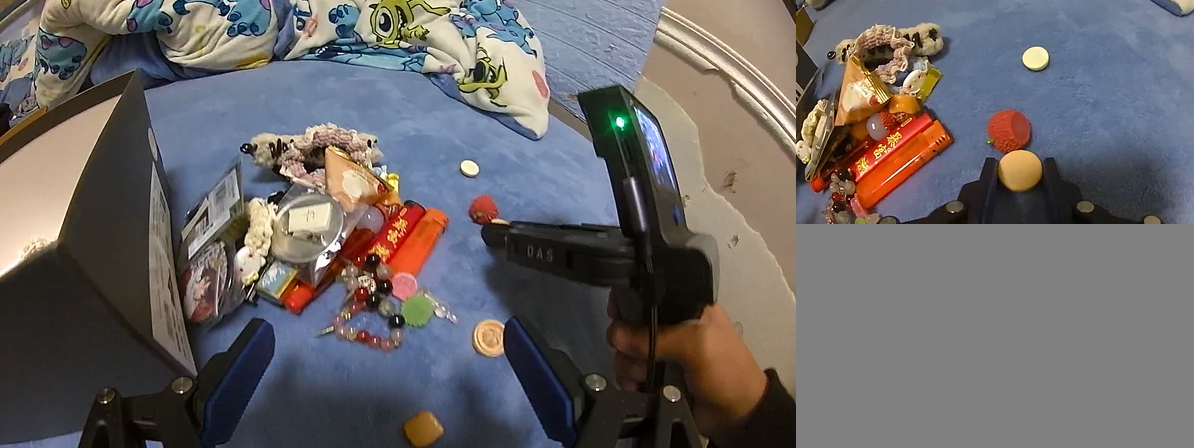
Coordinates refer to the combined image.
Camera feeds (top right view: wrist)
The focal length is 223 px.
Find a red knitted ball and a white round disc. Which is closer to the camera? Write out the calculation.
Red knitted ball: at (1009, 132), depth ≈ 12.2 cm
White round disc: at (1035, 59), depth ≈ 15.8 cm
Compare the depths: 12.2 < 15.8
Closer to the camera: red knitted ball
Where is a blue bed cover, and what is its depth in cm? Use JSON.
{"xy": [1149, 90], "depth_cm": 13.6}
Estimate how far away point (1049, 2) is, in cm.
22.0
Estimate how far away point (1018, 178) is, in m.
0.112
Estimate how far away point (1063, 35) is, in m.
0.184
